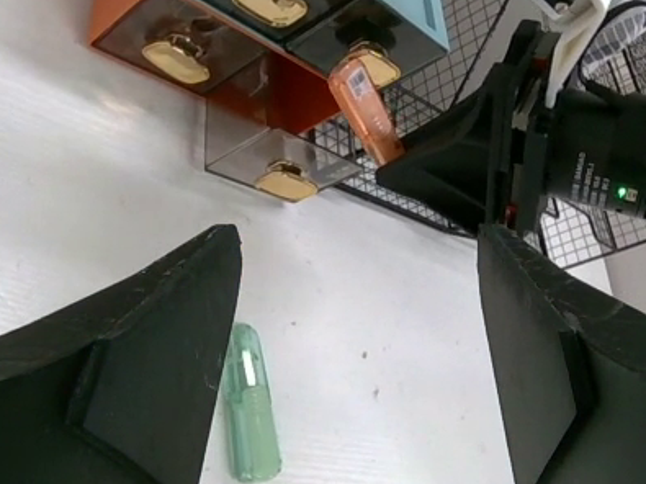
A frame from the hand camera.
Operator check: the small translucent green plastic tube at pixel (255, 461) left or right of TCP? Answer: left
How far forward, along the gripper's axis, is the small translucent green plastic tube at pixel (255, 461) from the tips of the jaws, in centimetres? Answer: 1 centimetre
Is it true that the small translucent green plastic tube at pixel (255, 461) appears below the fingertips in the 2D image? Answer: yes
